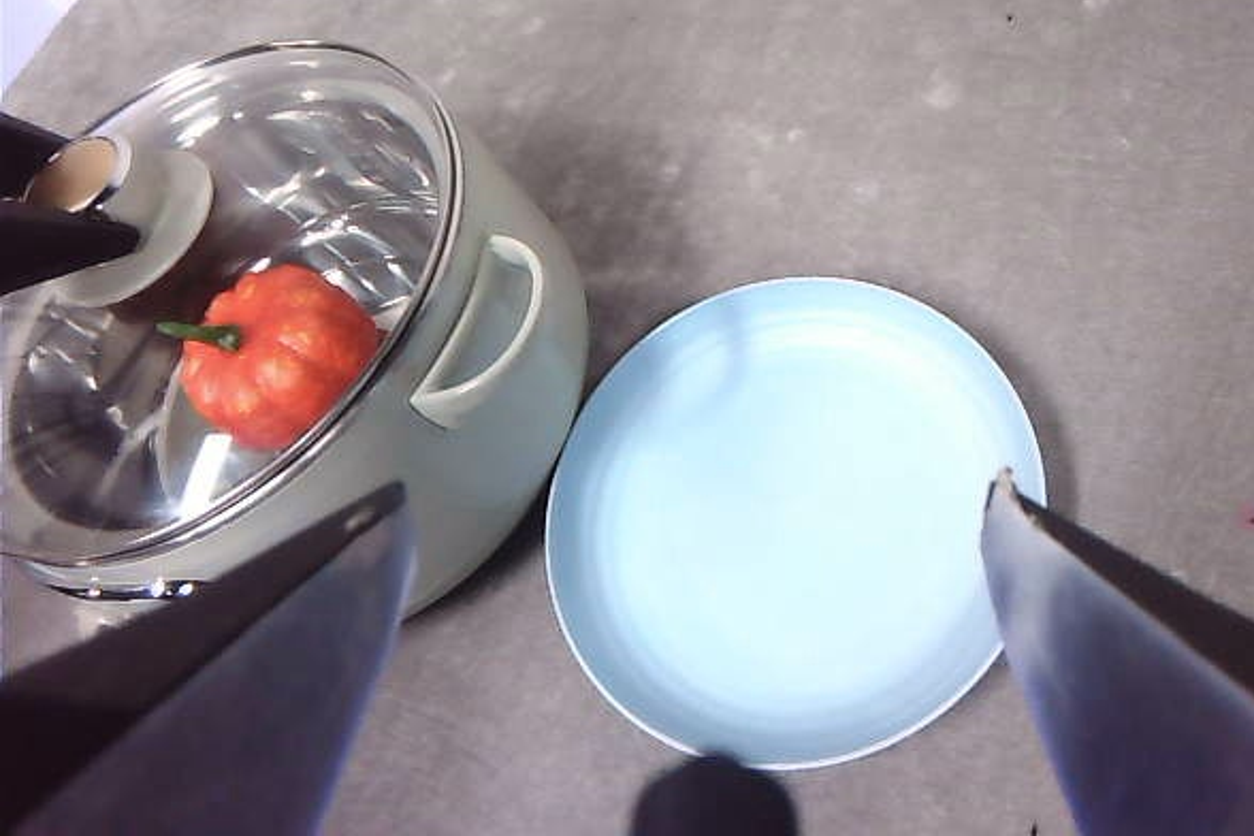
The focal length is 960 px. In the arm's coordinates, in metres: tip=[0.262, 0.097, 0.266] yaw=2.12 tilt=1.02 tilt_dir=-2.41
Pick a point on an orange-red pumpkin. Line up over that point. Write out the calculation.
Orange-red pumpkin: at (278, 348)
Where the gripper would land: (899, 809)
Gap right in the image: about -0.222 m
Gap up in the image: about 0.164 m
Image right, in the arm's axes = (cos(yaw), sin(yaw)) = (cos(2.12), sin(2.12)) = (-0.522, 0.853)
Image up, in the arm's axes = (-sin(yaw), cos(yaw)) = (-0.853, -0.522)
Move = gap right * image right + gap up * image up = -0.222 * (-0.522, 0.853) + 0.164 * (-0.853, -0.522) = (-0.024, -0.275) m
Goal = tip + move = (0.262, 0.097) + (-0.024, -0.275) = (0.238, -0.178) m
Distance to move = sqrt((-0.024)^2 + (-0.275)^2) = 0.276 m
Lined up before moving (within 0.02 m)? 0.276 >= 0.02, so no
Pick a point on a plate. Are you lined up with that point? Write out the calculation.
Plate: at (792, 517)
Where the gripper would land: (899, 809)
Gap right in the image: about -0.029 m
Gap up in the image: about 0.107 m
Image right, in the arm's axes = (cos(yaw), sin(yaw)) = (cos(2.12), sin(2.12)) = (-0.522, 0.853)
Image up, in the arm's axes = (-sin(yaw), cos(yaw)) = (-0.853, -0.522)
Move = gap right * image right + gap up * image up = -0.029 * (-0.522, 0.853) + 0.107 * (-0.853, -0.522) = (-0.076, -0.081) m
Goal = tip + move = (0.262, 0.097) + (-0.076, -0.081) = (0.186, 0.016) m
Distance to move = sqrt((-0.076)^2 + (-0.081)^2) = 0.111 m
Lined up (within 0.02 m)? 0.111 >= 0.02, so no
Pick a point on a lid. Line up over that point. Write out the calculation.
Lid: at (318, 175)
Where the gripper would land: (899, 809)
Gap right in the image: about -0.236 m
Gap up in the image: about 0.271 m
Image right, in the arm's axes = (cos(yaw), sin(yaw)) = (cos(2.12), sin(2.12)) = (-0.522, 0.853)
Image up, in the arm's axes = (-sin(yaw), cos(yaw)) = (-0.853, -0.522)
Move = gap right * image right + gap up * image up = -0.236 * (-0.522, 0.853) + 0.271 * (-0.853, -0.522) = (-0.108, -0.343) m
Goal = tip + move = (0.262, 0.097) + (-0.108, -0.343) = (0.154, -0.246) m
Distance to move = sqrt((-0.108)^2 + (-0.343)^2) = 0.360 m
Lined up before moving (within 0.02 m)? 0.360 >= 0.02, so no
